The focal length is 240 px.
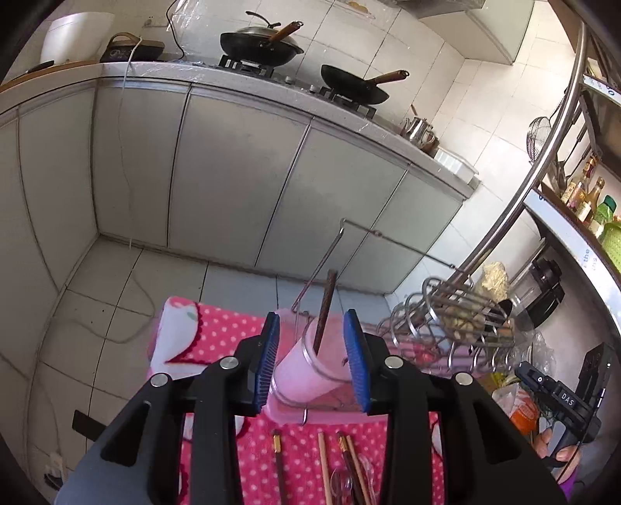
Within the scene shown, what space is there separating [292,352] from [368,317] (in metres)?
1.039

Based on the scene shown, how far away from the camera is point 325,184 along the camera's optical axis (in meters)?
0.797

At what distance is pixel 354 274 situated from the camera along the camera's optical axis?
114.3 cm

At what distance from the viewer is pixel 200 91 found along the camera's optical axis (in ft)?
1.693

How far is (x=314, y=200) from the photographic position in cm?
83.6

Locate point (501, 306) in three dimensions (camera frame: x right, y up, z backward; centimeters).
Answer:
(44.0, -11.6, -41.3)

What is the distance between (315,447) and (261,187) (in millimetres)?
737

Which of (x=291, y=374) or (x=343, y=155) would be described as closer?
(x=291, y=374)

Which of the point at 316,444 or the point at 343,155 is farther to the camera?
the point at 343,155

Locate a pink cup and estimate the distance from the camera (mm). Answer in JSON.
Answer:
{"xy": [307, 373], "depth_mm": 179}

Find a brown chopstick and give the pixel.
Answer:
(326, 307)

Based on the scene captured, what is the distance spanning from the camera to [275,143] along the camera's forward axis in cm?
67.6

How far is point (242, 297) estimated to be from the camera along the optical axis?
952 millimetres

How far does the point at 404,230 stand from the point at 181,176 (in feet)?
2.966

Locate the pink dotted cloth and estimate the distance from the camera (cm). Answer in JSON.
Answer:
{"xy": [217, 334], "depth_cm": 30.6}

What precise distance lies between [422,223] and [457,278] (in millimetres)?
521

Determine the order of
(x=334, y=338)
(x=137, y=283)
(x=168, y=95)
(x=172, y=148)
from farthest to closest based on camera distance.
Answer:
1. (x=137, y=283)
2. (x=172, y=148)
3. (x=168, y=95)
4. (x=334, y=338)

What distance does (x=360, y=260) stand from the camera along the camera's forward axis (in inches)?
42.44

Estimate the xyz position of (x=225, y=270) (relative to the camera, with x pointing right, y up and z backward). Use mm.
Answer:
(-381, -62, -1015)

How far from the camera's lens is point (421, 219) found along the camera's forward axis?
0.954m
